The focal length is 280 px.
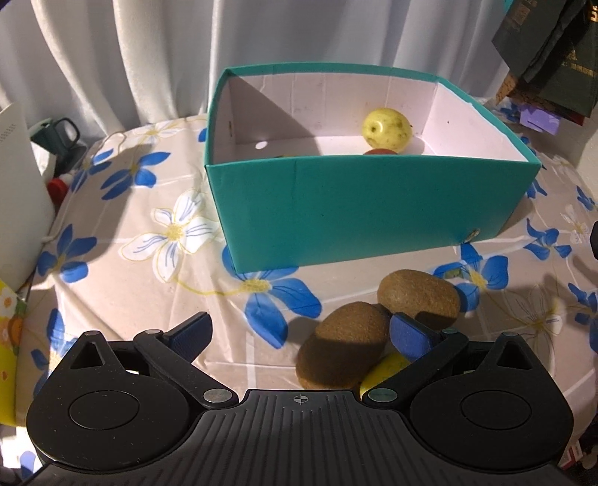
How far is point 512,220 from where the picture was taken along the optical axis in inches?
11.07

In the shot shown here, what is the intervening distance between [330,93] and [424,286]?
260mm

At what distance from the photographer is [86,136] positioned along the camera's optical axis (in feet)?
1.231

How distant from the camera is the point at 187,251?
242mm

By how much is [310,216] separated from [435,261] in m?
0.137

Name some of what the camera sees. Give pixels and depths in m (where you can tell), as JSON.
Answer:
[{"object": "dark green mug", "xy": [56, 133]}, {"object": "red fruit", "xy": [380, 151]}, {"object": "white appliance", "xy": [15, 194]}, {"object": "yellow round fruit", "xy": [387, 128], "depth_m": 0.307}, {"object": "teal box", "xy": [359, 209], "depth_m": 0.189}]

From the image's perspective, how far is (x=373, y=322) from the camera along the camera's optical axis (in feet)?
0.560

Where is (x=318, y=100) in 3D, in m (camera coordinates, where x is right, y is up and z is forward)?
(0.025, 0.185, 0.319)

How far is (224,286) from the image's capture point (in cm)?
22.2

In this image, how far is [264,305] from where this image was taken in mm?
214

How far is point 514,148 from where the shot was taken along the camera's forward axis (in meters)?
0.211

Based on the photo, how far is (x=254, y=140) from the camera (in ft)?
1.148

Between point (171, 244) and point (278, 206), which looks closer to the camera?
point (278, 206)

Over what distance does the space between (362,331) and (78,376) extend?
0.498 feet

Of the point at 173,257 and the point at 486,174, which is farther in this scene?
the point at 173,257

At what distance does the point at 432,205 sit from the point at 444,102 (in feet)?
0.719

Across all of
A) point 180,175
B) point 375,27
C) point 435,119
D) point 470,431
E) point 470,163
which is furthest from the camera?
point 375,27

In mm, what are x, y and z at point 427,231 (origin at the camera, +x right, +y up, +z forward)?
(111, 14, 224)
